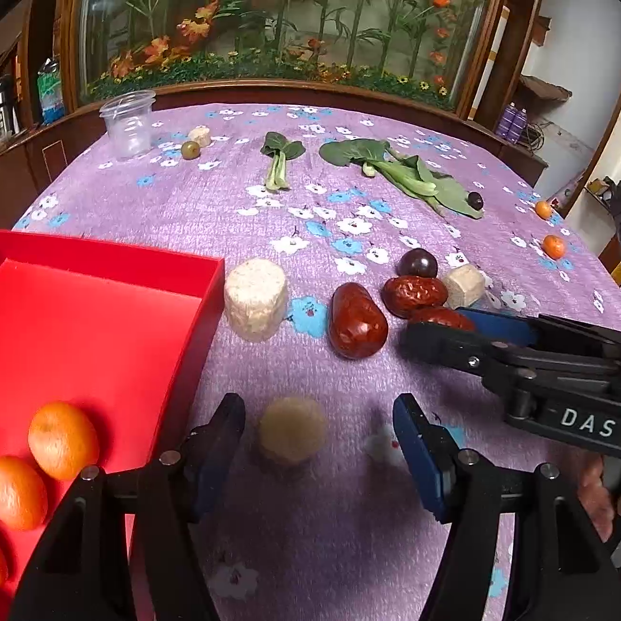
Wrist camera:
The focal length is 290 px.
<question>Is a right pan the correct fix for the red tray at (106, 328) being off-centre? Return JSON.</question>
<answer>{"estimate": "no"}</answer>
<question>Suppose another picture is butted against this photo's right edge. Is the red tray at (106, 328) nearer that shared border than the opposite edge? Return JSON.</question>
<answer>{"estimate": "no"}</answer>
